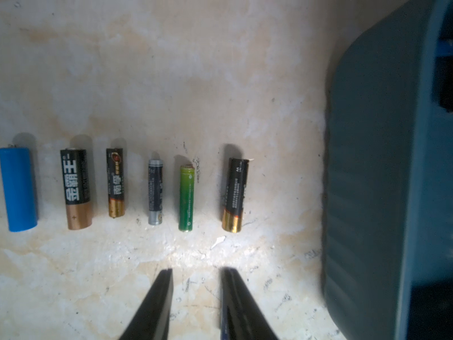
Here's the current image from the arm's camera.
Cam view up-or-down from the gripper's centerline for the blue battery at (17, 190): Up
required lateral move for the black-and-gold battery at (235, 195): Right
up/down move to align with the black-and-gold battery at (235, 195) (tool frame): 1.5 cm up
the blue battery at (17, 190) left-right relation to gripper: Left
